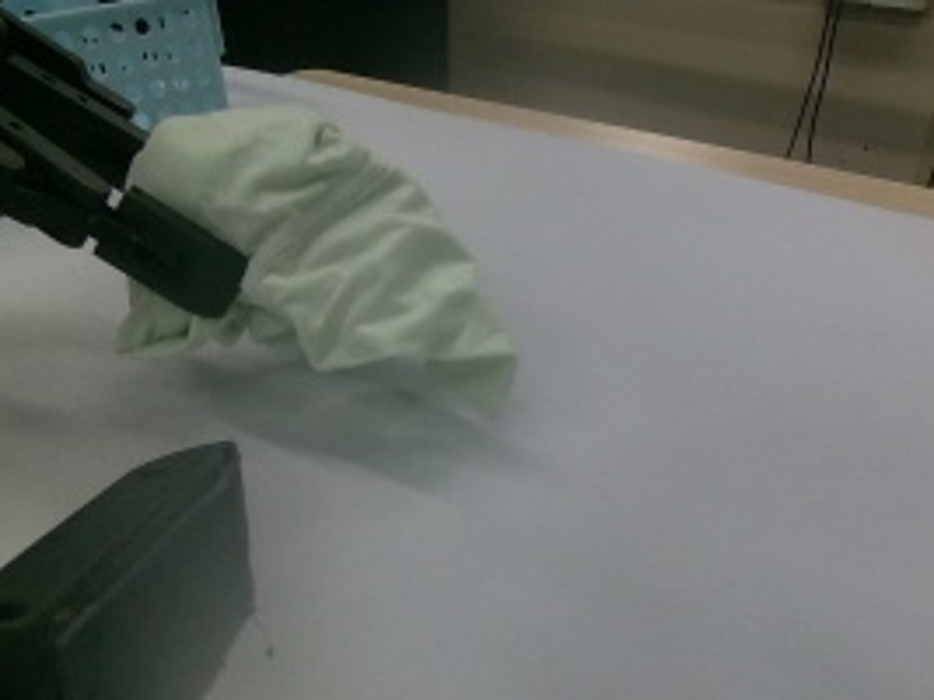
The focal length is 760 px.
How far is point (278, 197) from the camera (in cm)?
22.3
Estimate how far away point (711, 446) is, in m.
0.24
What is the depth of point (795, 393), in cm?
26.4
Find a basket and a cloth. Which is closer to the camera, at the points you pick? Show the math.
Basket: pixel (148, 43), depth ≈ 41.5 cm
Cloth: pixel (358, 295), depth ≈ 22.8 cm
Depths: 22.8 < 41.5
Closer: cloth
